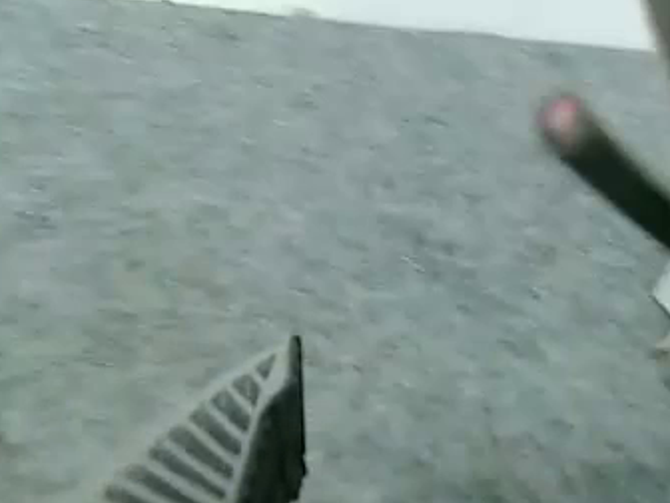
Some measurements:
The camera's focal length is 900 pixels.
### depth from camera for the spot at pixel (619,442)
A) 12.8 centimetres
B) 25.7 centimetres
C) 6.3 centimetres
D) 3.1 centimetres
B

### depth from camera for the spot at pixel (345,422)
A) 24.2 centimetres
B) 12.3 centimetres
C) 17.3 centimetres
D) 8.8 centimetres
A

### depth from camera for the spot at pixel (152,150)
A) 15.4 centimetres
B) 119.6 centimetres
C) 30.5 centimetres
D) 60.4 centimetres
C

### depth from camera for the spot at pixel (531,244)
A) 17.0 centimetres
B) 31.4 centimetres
B

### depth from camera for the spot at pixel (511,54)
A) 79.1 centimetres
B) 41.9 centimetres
B

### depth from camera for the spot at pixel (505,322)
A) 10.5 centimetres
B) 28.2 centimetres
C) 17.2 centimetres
B

